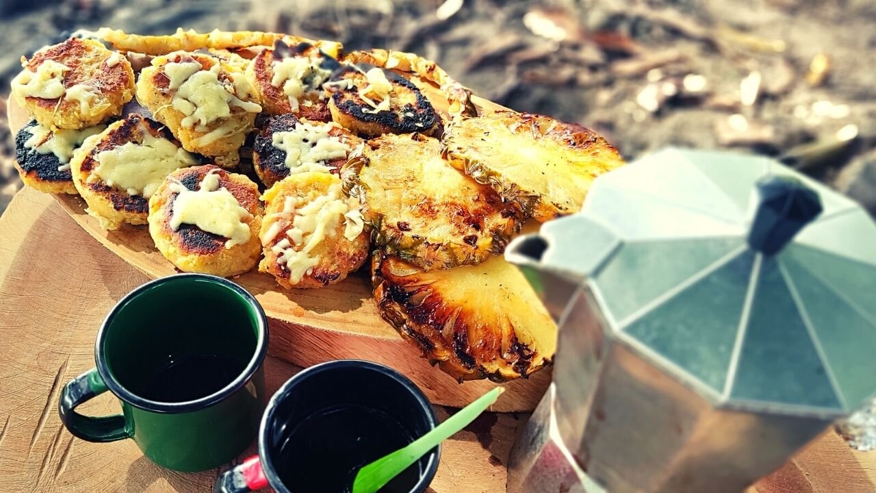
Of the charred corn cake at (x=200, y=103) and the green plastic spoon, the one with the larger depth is the charred corn cake.
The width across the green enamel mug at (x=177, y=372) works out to 9.1 cm.
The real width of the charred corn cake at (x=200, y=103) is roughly 6.7 cm.
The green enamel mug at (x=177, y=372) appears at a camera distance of 48.0 cm.
